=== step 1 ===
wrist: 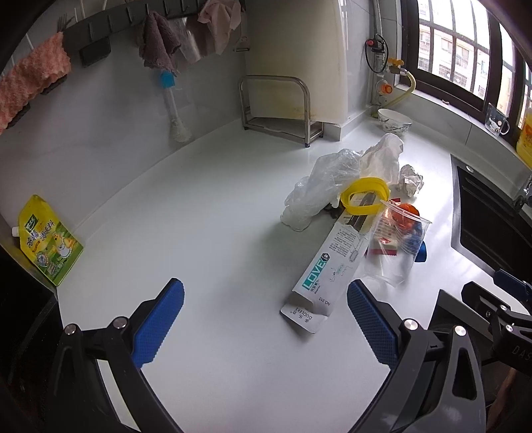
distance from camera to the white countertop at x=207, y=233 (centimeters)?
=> 31.0
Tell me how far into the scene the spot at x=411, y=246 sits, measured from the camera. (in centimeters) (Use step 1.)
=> 21.9
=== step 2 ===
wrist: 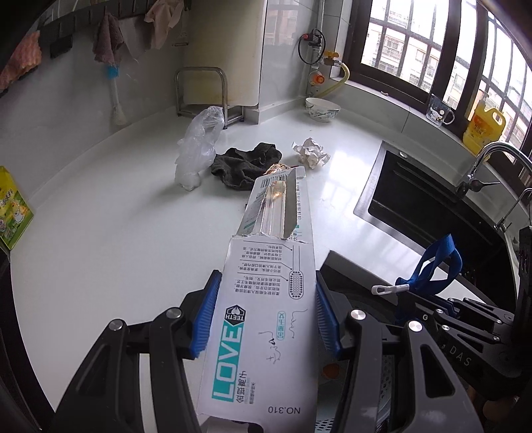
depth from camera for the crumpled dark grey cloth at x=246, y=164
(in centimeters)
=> 33.6
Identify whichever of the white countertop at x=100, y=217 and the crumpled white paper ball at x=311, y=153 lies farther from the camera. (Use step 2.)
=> crumpled white paper ball
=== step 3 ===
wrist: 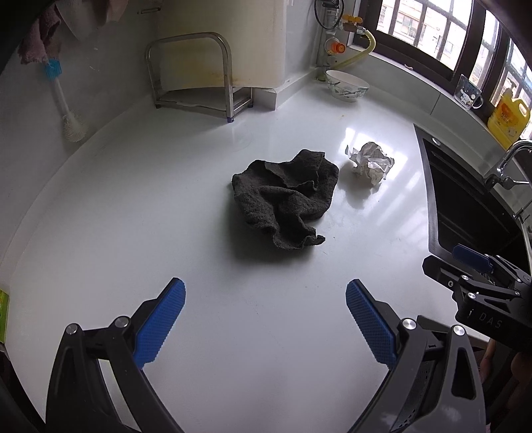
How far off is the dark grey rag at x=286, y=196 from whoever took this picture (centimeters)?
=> 21.4
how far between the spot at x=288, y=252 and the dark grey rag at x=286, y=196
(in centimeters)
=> 5.7
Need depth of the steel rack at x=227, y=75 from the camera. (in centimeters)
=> 24.7
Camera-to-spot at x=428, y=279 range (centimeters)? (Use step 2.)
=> 13.8
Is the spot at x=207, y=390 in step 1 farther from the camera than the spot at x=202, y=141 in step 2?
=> no
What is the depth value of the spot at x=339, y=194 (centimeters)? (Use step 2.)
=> 35.2
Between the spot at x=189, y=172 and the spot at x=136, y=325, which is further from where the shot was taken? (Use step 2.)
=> spot at x=189, y=172
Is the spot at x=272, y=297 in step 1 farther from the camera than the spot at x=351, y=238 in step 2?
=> no
